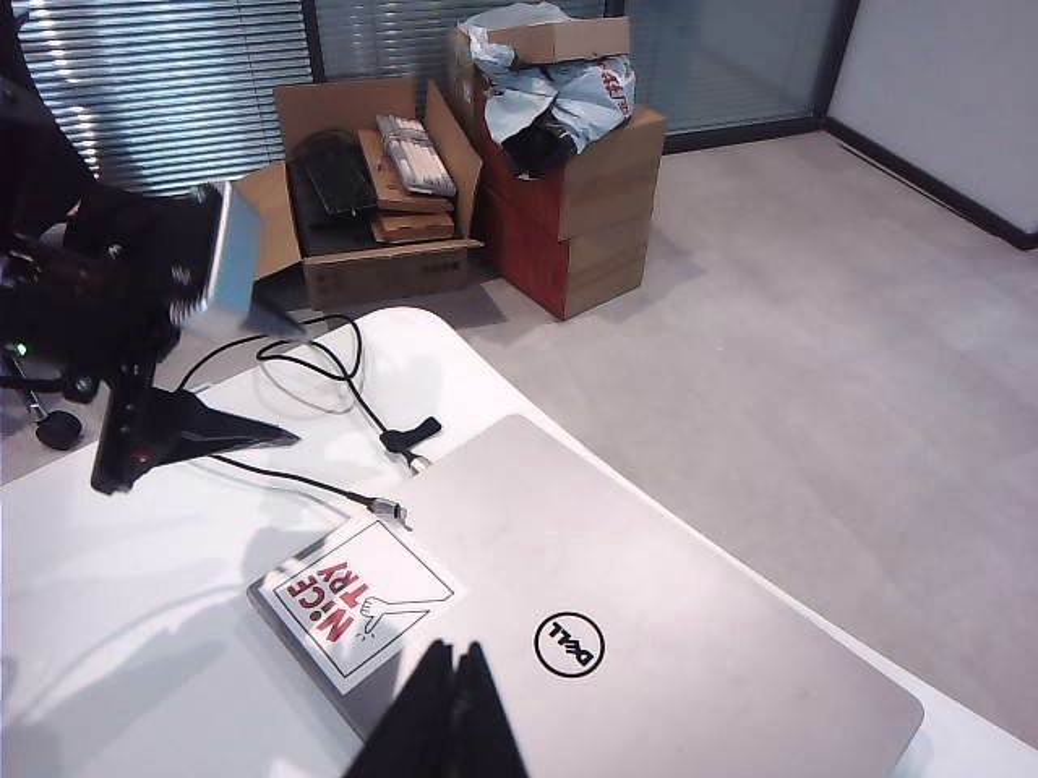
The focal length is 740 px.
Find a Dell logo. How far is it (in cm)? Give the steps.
Pixel: (568, 639)
Edges: (534, 644), (604, 644)
Span in pixels = 604 - 534 = 70 px
Physical span: about 4.0 cm
Distance = focal length * physical span / span in pixels = 740 * 4.0 / 70 = 42.3 cm
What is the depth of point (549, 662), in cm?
41.4
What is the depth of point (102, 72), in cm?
188.5
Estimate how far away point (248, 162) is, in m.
2.170
